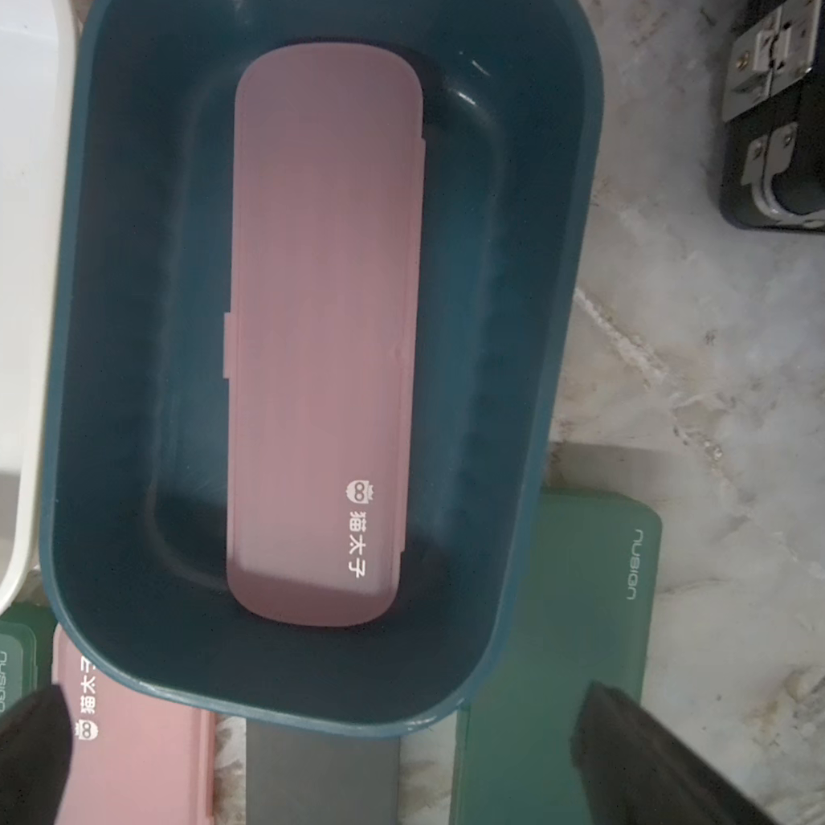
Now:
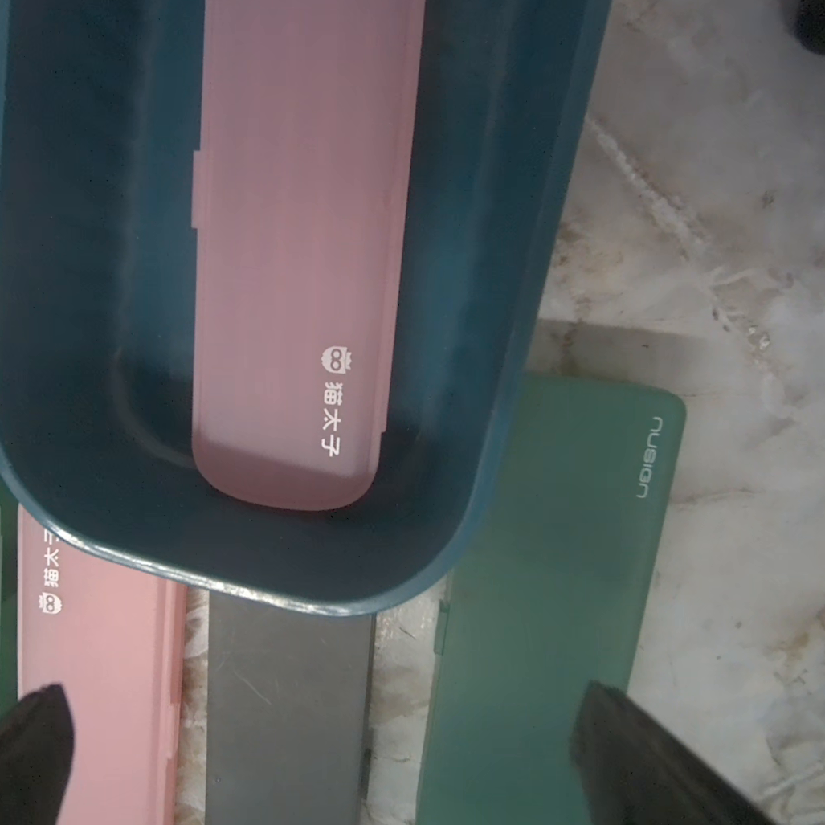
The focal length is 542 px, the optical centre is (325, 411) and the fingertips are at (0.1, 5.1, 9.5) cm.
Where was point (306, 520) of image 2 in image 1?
[334, 636]
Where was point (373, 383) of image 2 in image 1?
[392, 509]
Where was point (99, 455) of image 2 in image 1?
[139, 587]
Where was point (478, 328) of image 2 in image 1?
[483, 456]
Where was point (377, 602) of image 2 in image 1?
[413, 722]
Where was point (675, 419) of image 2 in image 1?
[653, 530]
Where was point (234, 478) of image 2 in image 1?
[266, 600]
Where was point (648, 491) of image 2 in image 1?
[636, 593]
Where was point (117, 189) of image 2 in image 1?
[150, 341]
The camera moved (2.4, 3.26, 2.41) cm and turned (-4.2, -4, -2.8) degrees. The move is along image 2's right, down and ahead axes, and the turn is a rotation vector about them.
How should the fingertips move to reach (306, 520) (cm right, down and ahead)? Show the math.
In image 1: (334, 636)
Lens distortion: small, but non-square pixels can throw off triangulation
Estimated depth ≈ 20.5 cm
Right of the camera ≈ -0.7 cm
Down from the camera ≈ 3.9 cm
Offset = (right, down, depth) − fingertips = (-0.7, 3.9, 20.5) − (0.1, 5.1, 9.5) = (-0.8, -1.2, 11.0) cm
Between the fingers? no
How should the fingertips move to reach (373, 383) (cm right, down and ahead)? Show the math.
In image 1: (392, 509)
Lens distortion: small, but non-square pixels can throw off triangulation
Estimated depth ≈ 19.4 cm
Right of the camera = (x − centre x) × depth ÷ focal length = (373 − 325) × 19.4 ÷ 542 = 1.7 cm
Down from the camera = (y − centre y) × depth ÷ focal length = (383 − 411) × 19.4 ÷ 542 = -1.0 cm
Offset = (right, down, depth) − fingertips = (1.7, -1.0, 19.4) − (0.1, 5.1, 9.5) = (1.6, -6.1, 9.9) cm
Between the fingers? no
